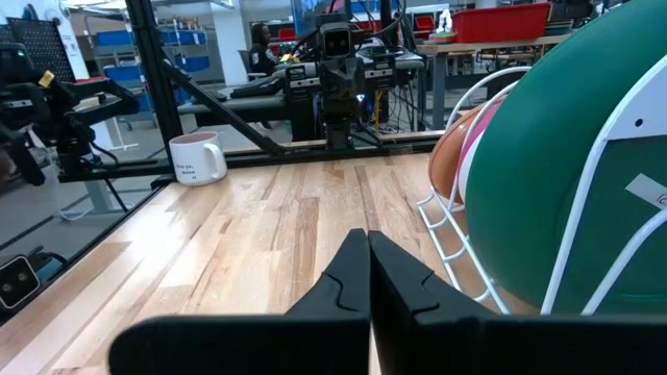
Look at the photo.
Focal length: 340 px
[request] If I drew a straight line from point (406, 156) to the green plate at (564, 178), how long would it be?
[reply] ~54.0 cm.
[request] Estimate the distance that separates point (220, 229) and point (221, 152).
[reply] ~23.1 cm.
[request] what is distance of the green plate at (564, 178) to the camera
[reply] ~20.6 cm.
[request] Depth-wise, point (541, 281) or point (384, 294): which comes first?
[reply] Point (384, 294).
